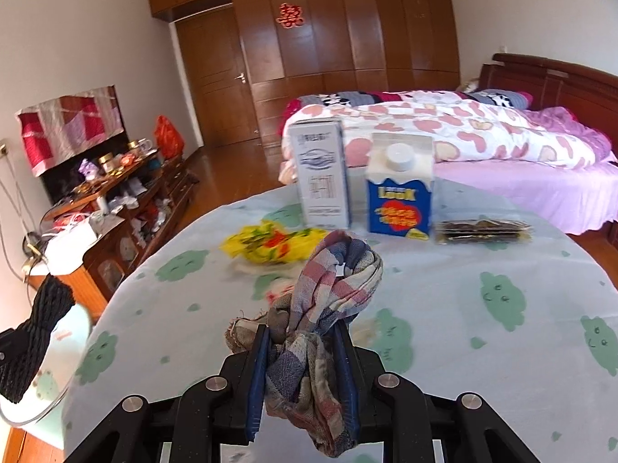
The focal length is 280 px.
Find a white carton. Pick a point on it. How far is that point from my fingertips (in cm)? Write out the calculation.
Where the fingertips would meet: at (300, 338), depth ≈ 12.9 cm
White carton: at (318, 142), depth ≈ 27.5 cm
Ahead = object depth - fingertip depth = 27.5 - 12.9 = 14.6 cm
Right of the fingertips ≈ 2.0 cm
Down from the fingertips ≈ -16.1 cm
Total distance = sqrt(ahead^2 + right^2 + down^2) = sqrt(14.6^2 + 2.0^2 + (-16.1)^2) = 21.8 cm
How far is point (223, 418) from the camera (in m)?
0.064
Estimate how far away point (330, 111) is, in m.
1.165
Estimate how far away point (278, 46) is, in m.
2.498
